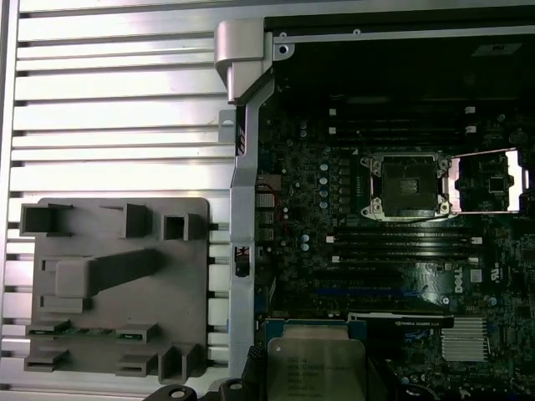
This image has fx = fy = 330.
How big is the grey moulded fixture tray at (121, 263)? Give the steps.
True size ≈ 20.2 cm
Edge pixels: (114, 200), (114, 373)
Size in pixels = 373 - 200 = 173 px
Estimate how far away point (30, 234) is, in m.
0.371
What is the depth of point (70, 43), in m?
0.419
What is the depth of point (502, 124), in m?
0.344
